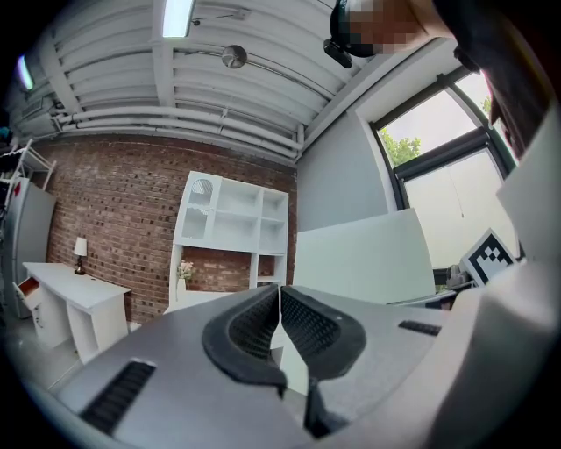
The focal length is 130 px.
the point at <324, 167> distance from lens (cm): 149
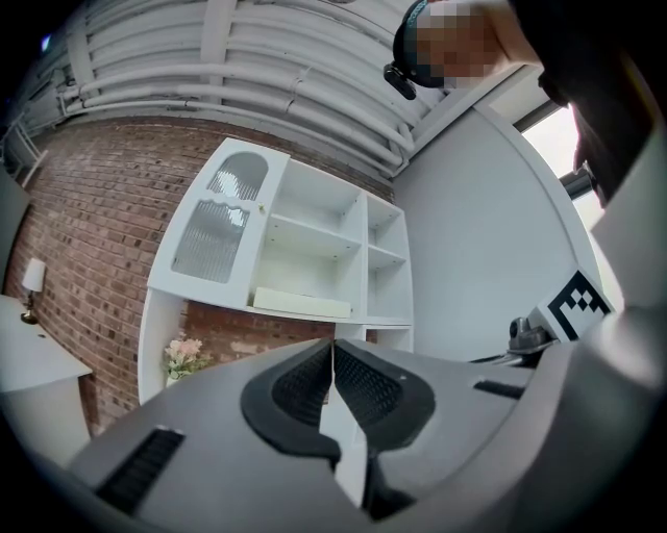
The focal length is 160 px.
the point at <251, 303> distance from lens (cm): 42
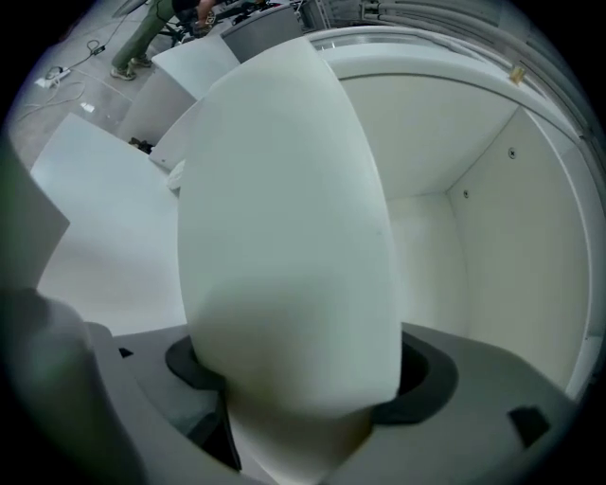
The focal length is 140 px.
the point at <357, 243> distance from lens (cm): 6
